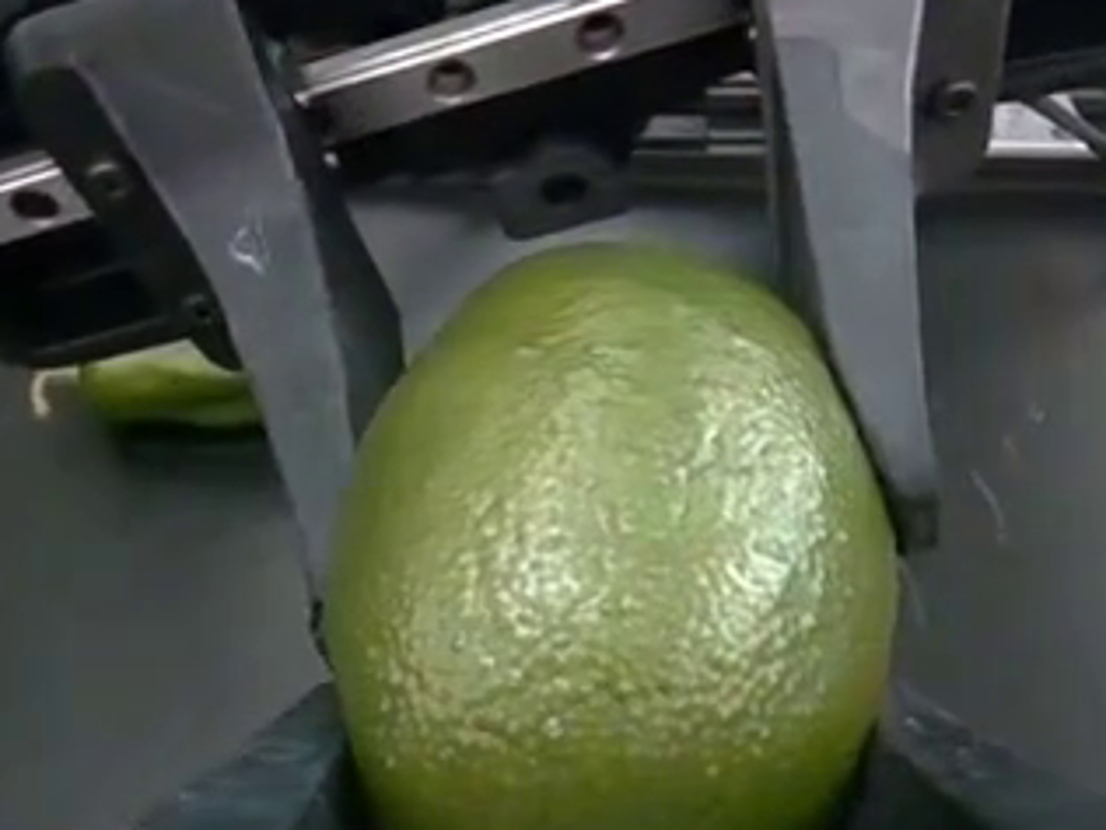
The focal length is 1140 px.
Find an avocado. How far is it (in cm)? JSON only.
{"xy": [610, 607], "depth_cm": 8.2}
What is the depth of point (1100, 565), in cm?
31.9
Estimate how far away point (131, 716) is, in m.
0.298
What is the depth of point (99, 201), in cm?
14.3
